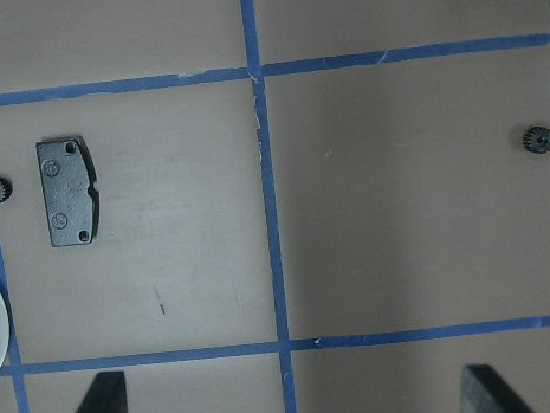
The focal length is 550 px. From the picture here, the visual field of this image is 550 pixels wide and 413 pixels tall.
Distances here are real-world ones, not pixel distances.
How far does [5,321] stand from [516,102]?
0.468m

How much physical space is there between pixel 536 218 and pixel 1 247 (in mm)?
455

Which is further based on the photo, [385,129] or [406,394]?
[406,394]

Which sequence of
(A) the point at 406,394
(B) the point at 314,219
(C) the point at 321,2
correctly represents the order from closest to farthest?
(C) the point at 321,2 → (B) the point at 314,219 → (A) the point at 406,394

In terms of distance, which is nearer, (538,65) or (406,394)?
(538,65)

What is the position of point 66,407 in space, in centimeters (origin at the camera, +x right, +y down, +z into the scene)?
(-18.9, 18.2, 49.6)

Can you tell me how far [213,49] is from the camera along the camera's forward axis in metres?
0.436

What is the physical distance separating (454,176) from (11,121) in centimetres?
37.1

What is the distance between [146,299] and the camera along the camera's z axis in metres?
0.478

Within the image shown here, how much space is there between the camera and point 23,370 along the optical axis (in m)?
0.488

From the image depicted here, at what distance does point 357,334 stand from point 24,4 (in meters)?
0.392

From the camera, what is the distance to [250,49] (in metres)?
0.437

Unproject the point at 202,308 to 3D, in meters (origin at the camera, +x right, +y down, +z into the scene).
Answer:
(-0.063, 0.089, 0.480)

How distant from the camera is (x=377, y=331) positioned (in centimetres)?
48.9

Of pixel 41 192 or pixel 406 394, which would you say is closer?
pixel 41 192

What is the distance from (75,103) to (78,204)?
8.3 centimetres

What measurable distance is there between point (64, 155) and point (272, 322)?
22.7cm

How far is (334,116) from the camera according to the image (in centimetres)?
45.0

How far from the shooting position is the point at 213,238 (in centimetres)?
46.8

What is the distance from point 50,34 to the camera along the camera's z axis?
431 millimetres

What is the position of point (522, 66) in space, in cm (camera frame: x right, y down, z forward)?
(19.8, -11.2, 44.6)

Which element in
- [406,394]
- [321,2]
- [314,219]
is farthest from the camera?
[406,394]

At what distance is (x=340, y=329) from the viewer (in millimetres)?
487
